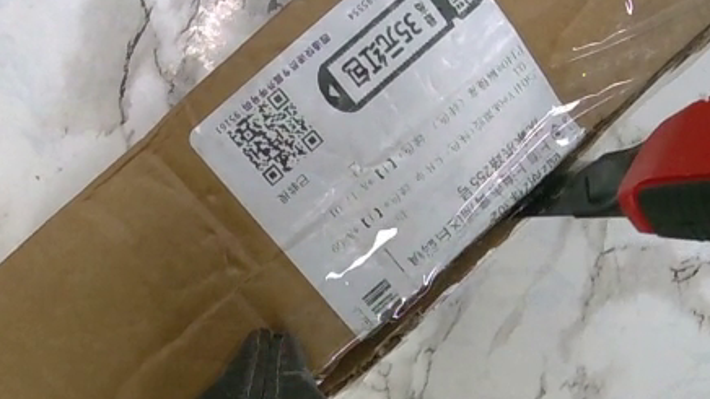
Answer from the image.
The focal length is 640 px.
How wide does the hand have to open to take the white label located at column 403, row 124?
7.5 cm
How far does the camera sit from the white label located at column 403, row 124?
14.7 cm
